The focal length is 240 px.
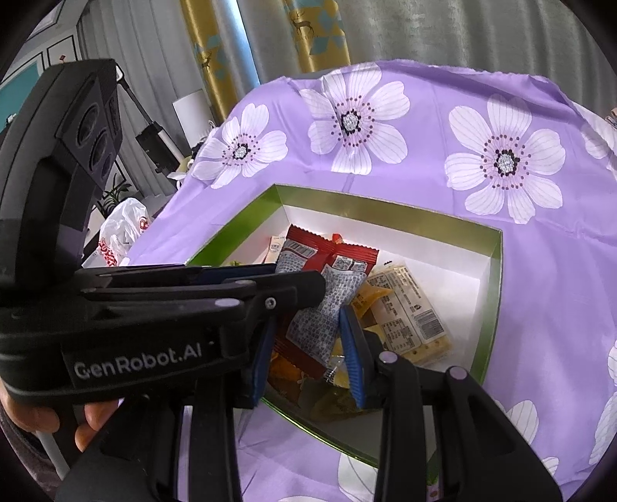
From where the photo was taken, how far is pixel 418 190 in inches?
13.79

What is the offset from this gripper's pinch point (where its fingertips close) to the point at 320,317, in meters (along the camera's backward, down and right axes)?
(0.006, -0.002, 0.005)

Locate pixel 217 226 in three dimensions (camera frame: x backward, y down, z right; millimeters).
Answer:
(-367, -43, -151)

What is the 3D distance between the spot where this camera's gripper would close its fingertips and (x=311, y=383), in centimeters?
8.4

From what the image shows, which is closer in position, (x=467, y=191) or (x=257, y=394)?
(x=257, y=394)

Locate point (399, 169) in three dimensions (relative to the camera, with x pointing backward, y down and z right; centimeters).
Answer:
(-40.2, -15.5, 16.8)

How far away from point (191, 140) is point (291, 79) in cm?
82.6

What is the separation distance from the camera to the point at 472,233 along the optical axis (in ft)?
0.594

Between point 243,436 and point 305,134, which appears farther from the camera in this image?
point 305,134

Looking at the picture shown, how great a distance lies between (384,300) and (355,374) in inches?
5.51

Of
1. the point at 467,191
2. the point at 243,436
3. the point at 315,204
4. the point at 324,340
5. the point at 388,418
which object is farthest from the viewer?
the point at 467,191

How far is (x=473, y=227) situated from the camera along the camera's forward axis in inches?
6.98

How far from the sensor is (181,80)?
0.909m

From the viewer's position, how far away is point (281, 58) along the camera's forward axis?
72.8 cm

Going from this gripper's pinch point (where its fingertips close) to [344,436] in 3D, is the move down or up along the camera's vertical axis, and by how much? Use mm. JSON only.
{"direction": "down", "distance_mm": 105}

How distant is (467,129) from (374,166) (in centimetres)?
20.2

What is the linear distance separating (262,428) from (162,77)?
5.338 ft

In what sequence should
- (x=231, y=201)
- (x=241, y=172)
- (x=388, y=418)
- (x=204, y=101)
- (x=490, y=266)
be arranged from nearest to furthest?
1. (x=388, y=418)
2. (x=490, y=266)
3. (x=231, y=201)
4. (x=241, y=172)
5. (x=204, y=101)

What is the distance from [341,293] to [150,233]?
480 mm

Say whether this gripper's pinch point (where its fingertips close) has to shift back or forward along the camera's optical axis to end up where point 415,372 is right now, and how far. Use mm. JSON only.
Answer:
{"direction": "back", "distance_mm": 62}

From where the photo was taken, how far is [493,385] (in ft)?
0.432

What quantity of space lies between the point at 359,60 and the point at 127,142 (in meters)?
1.947

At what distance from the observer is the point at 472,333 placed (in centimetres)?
16.5

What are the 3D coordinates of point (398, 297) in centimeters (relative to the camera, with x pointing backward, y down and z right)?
(-20.4, 4.2, 8.2)

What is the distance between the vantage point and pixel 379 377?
7.1cm

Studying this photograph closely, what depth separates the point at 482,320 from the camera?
0.481 feet

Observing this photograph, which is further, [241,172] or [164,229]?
[241,172]
